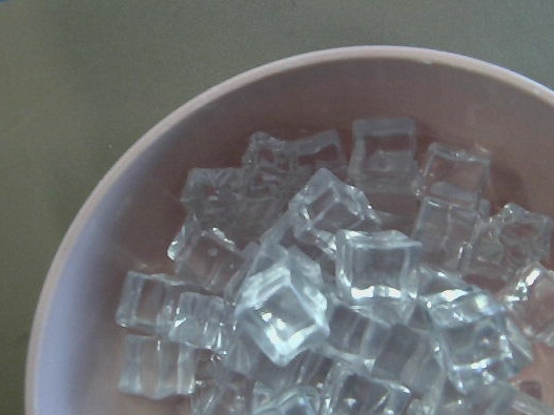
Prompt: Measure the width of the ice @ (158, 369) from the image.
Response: For the ice @ (158, 369), the width is 2.7 cm.

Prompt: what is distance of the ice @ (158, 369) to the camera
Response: The ice @ (158, 369) has a depth from the camera of 18.8 cm.

